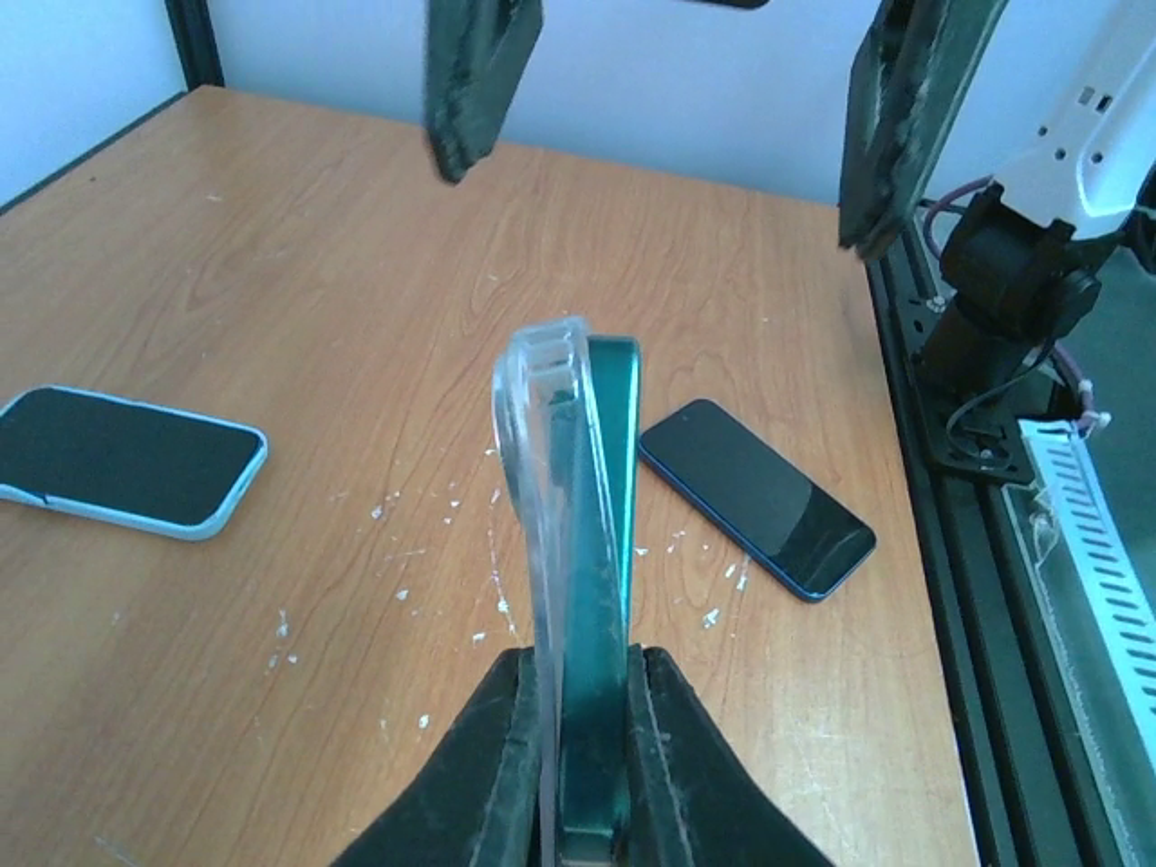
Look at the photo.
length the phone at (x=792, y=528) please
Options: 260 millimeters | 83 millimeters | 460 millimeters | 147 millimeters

147 millimeters

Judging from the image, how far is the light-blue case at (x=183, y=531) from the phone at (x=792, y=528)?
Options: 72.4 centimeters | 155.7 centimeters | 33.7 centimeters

33.7 centimeters

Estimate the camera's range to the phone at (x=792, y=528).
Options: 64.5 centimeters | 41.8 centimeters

41.8 centimeters

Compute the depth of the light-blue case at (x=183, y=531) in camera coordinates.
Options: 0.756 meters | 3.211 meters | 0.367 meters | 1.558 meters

0.367 meters

